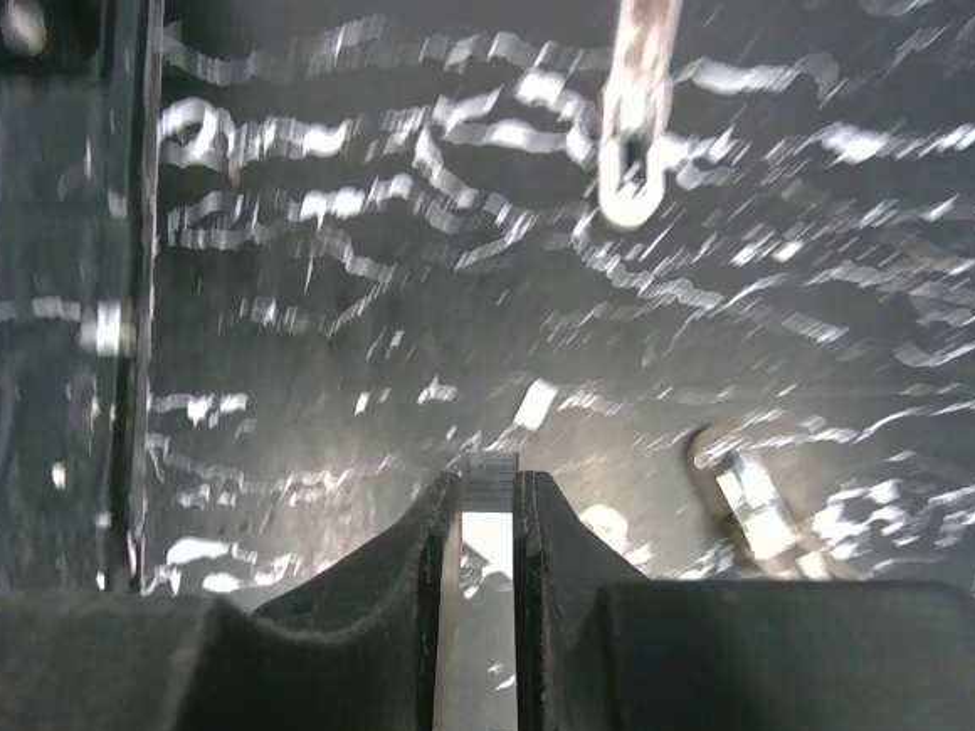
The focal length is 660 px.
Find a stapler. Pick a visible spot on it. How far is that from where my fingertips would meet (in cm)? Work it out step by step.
Where the fingertips would meet: at (491, 484), depth: about 14.9 cm
Stapler: at (634, 116), depth: about 30.7 cm
Forward = object depth - fingertip depth = 30.7 - 14.9 = 15.8 cm
Right of the fingertips: about 5.8 cm
Down from the fingertips: about -15.3 cm
Straight-line distance = sqrt(forward^2 + right^2 + down^2) = sqrt(15.8^2 + 5.8^2 + (-15.3)^2) = 22.7 cm
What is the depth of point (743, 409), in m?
0.313
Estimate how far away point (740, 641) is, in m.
0.032
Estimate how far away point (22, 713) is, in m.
0.029
